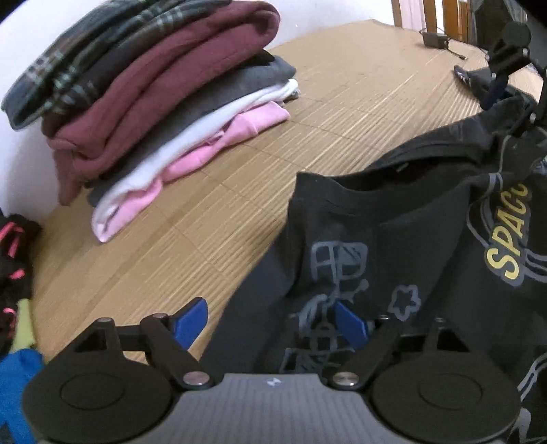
depth of the spot at pixel (248,62): 9.6in
3D dist the spot at pixel (223,296) to the spot at pixel (248,62): 10.1in
the spot at pixel (161,165) distance to camera: 9.7in
the spot at pixel (147,339) depth: 3.1in
distance the spot at pixel (120,172) to the spot at pixel (147,339): 8.8in
point-to-point distance the spot at pixel (161,165)–the spot at pixel (464,160): 11.9in
the spot at pixel (120,172) z distance from camera: 9.2in
camera distance difference the spot at pixel (219,87) vs the spot at pixel (223,296): 2.1in
